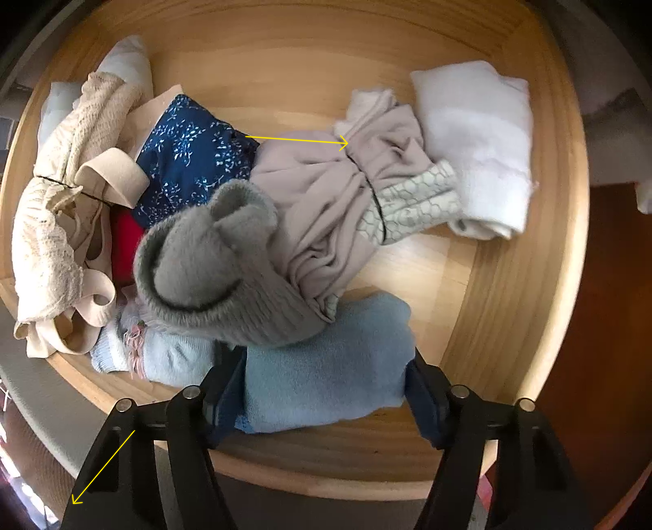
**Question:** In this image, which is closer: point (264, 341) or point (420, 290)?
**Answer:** Point (264, 341)

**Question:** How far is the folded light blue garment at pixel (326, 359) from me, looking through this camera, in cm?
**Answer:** 9.3 cm

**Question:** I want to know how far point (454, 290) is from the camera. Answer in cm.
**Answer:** 15.6 cm

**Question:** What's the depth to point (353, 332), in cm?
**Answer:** 9.8 cm

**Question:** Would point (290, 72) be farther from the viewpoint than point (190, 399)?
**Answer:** Yes

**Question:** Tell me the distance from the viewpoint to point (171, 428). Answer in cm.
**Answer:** 5.1 cm

